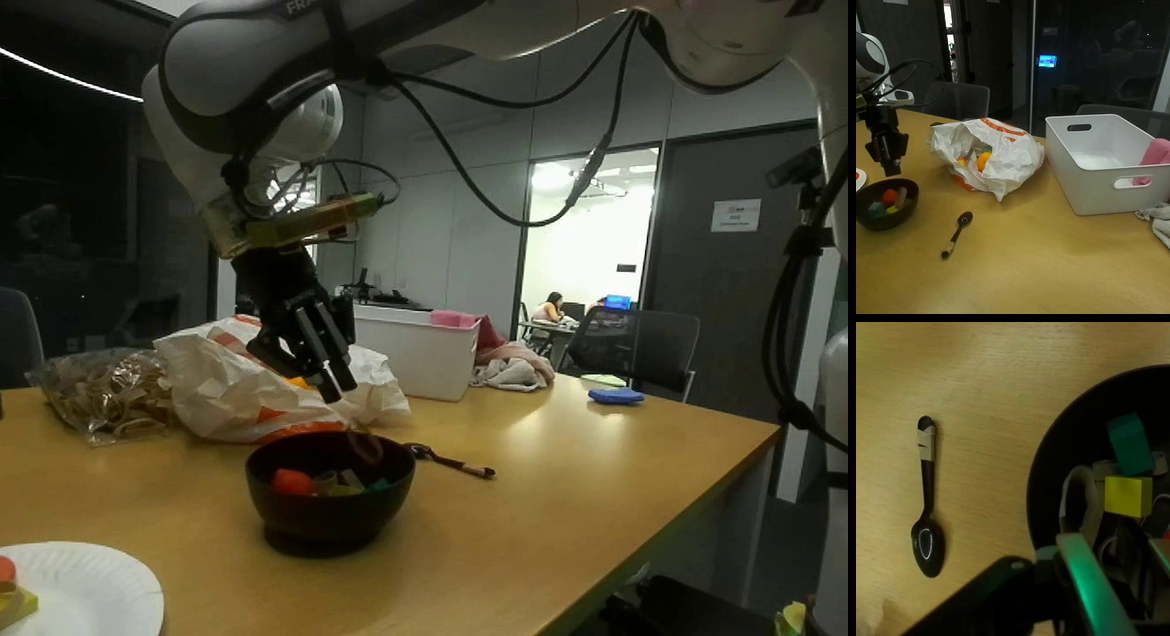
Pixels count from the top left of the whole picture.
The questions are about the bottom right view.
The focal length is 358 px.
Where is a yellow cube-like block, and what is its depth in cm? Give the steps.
Location: (1128, 496)
Endpoints: (1104, 497), (1152, 499)
Size in the image = sqrt((1152 - 1104)^2 + (499 - 497)^2) = 48 px
Real size ≈ 3.5 cm
Distance = focal length * real size / size in the image = 358 * 3.5 / 48 = 26.1 cm
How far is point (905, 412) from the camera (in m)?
0.37
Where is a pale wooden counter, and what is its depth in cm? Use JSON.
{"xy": [993, 387], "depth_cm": 33.9}
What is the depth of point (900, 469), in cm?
36.9
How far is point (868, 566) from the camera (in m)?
0.37
